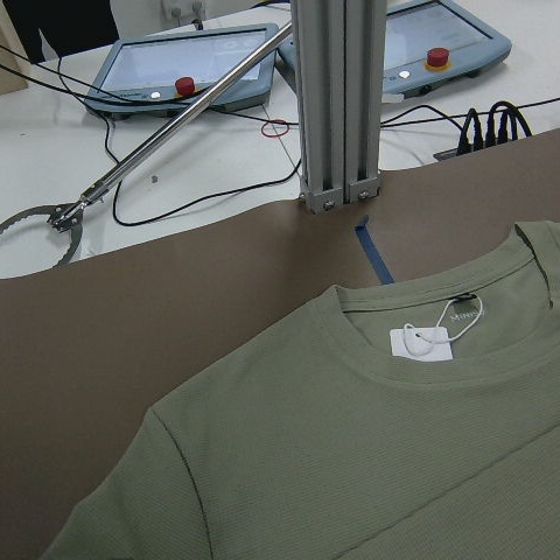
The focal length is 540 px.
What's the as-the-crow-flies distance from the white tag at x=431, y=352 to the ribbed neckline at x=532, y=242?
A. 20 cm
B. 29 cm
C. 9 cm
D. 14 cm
D
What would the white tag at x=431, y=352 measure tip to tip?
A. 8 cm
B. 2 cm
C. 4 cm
C
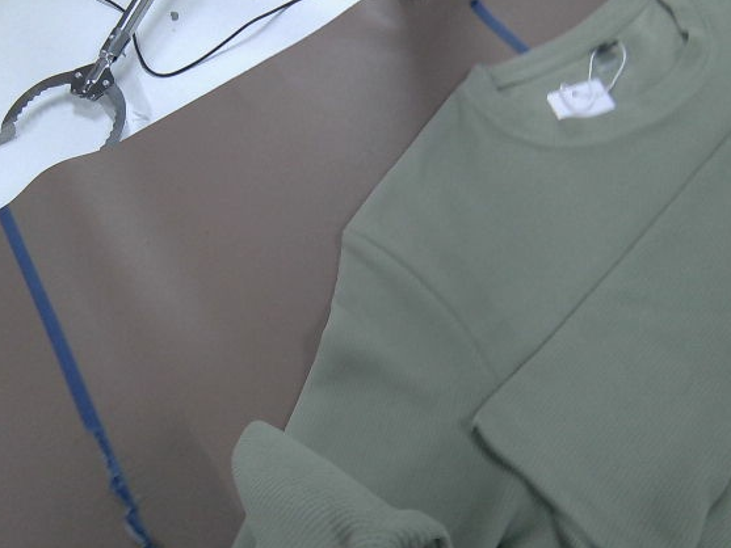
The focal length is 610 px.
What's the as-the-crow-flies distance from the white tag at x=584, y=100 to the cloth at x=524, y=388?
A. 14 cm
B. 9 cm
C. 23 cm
C
